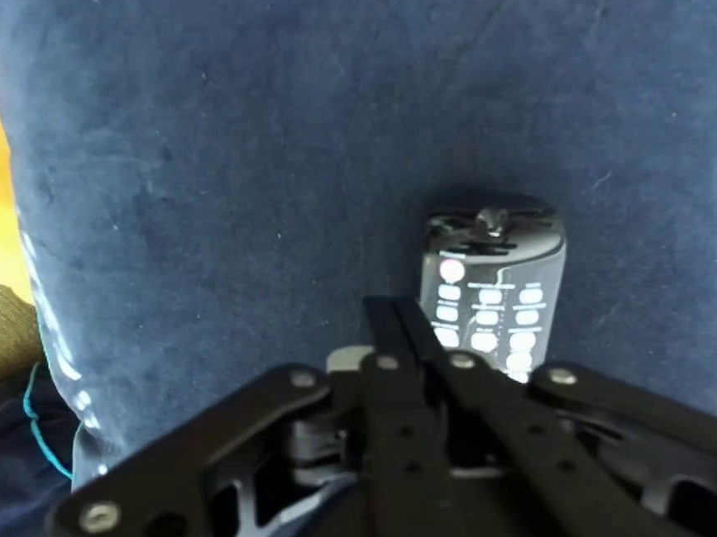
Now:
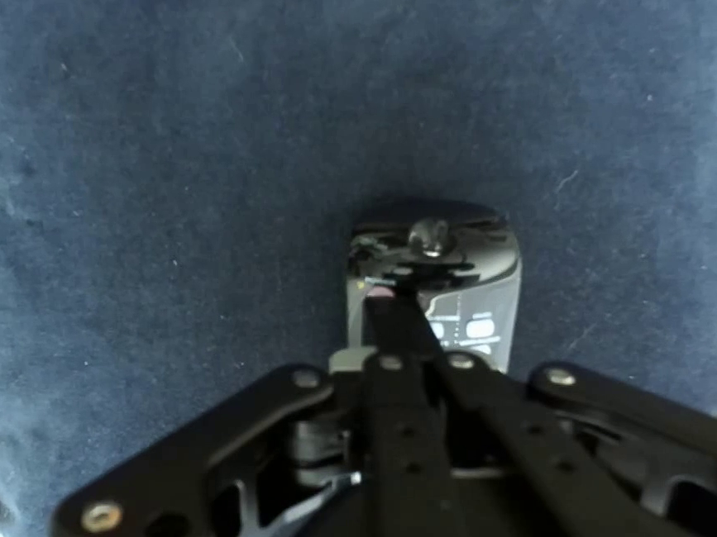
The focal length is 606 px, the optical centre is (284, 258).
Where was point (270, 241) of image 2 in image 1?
[357, 221]
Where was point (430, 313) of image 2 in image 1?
[491, 282]
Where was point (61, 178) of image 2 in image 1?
[193, 164]
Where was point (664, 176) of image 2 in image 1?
[685, 180]
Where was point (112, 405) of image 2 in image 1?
[217, 352]
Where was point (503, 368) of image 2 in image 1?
[546, 329]
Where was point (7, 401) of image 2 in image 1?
[126, 348]
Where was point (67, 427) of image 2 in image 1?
[176, 371]
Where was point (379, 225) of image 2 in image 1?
[448, 210]
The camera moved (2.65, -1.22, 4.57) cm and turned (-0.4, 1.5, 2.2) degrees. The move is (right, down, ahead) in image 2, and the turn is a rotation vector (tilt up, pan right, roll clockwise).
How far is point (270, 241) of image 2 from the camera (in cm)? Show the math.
Match in image 1: (357, 221)
Lens distortion: small
Corrected for the turn = (357, 221) rotated by (0.4, -1.5, -2.2) degrees = (339, 214)
Disparity in x = 339 - 270 = 69 px
Pixels from centre = 339 - 284 = 55 px
Depth = (focal length * move right - pixels from centre * move ahead) / disparity = (606 * 2.65 - 55 * 4.57) / 69 = (1605.9 - 251.35) / 69 = 1354.55 / 69 = 19.6 cm
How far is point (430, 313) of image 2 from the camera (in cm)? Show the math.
Match in image 1: (491, 282)
Lens distortion: small
Corrected for the turn = (491, 282) rotated by (0.4, -1.5, -2.2) degrees = (474, 270)
Disparity in x = 474 - 430 = 44 px
Pixels from centre = 474 - 284 = 190 px
Depth = (focal length * move right - pixels from centre * move ahead) / disparity = (606 * 2.65 - 190 * 4.57) / 44 = (1605.9 - 868.3) / 44 = 737.6 / 44 = 16.8 cm
